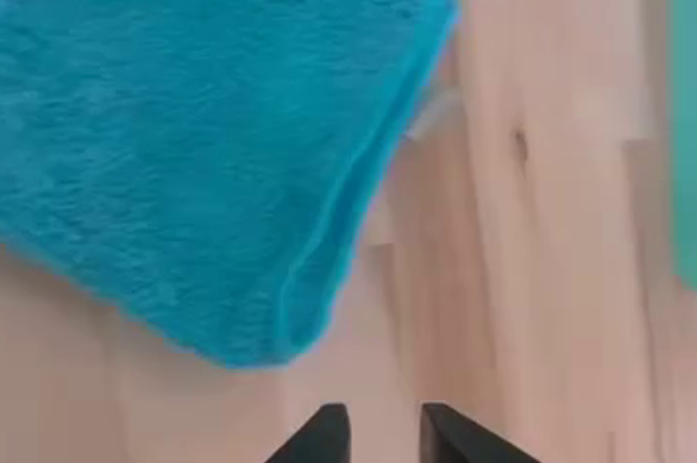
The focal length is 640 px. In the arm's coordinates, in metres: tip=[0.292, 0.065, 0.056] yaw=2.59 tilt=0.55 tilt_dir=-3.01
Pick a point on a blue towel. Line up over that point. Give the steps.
Blue towel: pixel (138, 114)
Going straight down, the gripper lands at: (249, 381)
Error right in the picture ~ -0.030 m
Error up in the picture ~ 0.067 m
Picture right, in the arm's axes = (cos(yaw), sin(yaw)) = (cos(2.59), sin(2.59)) = (-0.852, 0.524)
Picture up, in the arm's axes = (-sin(yaw), cos(yaw)) = (-0.524, -0.852)
Move = error right * picture right + error up * picture up = -0.030 * (-0.852, 0.524) + 0.067 * (-0.524, -0.852) = (-0.010, -0.073) m
Target = tip + move = (0.292, 0.065) + (-0.010, -0.073) = (0.282, -0.008) m
Distance to move = sqrt((-0.010)**2 + (-0.073)**2) = 0.074 m
Already lined up (within 0.02 m)? 0.074 >= 0.02, so no
